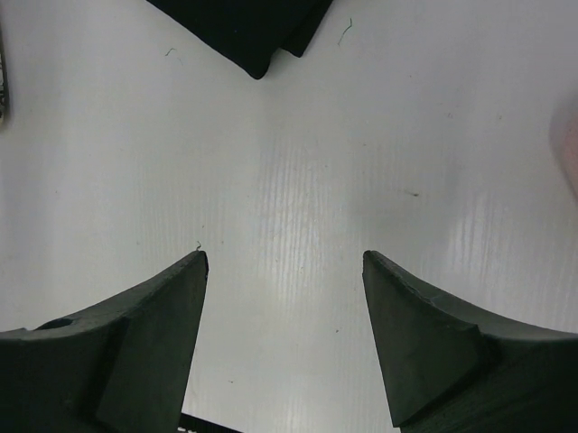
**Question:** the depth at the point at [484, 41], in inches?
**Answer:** 7.6

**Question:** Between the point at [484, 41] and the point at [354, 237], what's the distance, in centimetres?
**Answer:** 13.6

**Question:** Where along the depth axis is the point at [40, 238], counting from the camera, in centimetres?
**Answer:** 34.7

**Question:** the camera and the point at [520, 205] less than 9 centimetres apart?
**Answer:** no

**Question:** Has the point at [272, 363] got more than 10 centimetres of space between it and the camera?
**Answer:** yes

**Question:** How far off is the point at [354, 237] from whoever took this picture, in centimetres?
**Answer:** 23.5

